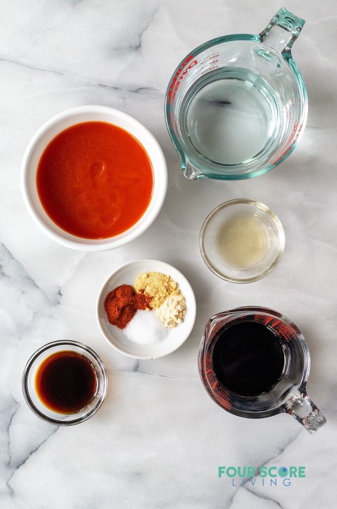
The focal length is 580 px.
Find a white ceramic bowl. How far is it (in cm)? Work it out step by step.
Location: (63, 125)
Endpoints: (21, 181), (166, 168)
Span in the image = sqrt((166 - 21)^2 + (181 - 168)^2) = 146 px
True span ≈ 12.2 cm
Distance = focal length * true span / span in the image = 580 * 12.2 / 146 = 48.5 cm
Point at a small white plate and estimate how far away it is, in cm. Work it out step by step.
Location: (129, 279)
Endpoints: (137, 259), (154, 358)
Span in the image = sqrt((154 - 137)^2 + (358 - 259)^2) = 100 px
True span ≈ 9.1 cm
Distance = focal length * true span / span in the image = 580 * 9.1 / 100 = 52.8 cm
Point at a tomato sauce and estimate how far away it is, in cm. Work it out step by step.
Location: (95, 180)
Endpoints: (58, 134), (132, 225)
Span in the image = sqrt((132 - 58)^2 + (225 - 134)^2) = 117 px
True span ≈ 10.0 cm
Distance = focal length * true span / span in the image = 580 * 10.0 / 117 = 49.6 cm
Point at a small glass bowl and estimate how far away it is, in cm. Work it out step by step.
Location: (38, 401)
Endpoints: (23, 392), (105, 374)
Span in the image = sqrt((105 - 23)^2 + (392 - 374)^2) = 84 px
True span ≈ 7.8 cm
Distance = focal length * true span / span in the image = 580 * 7.8 / 84 = 53.9 cm
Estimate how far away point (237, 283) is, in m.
0.53
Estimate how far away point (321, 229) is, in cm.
54.1
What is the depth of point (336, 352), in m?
0.55
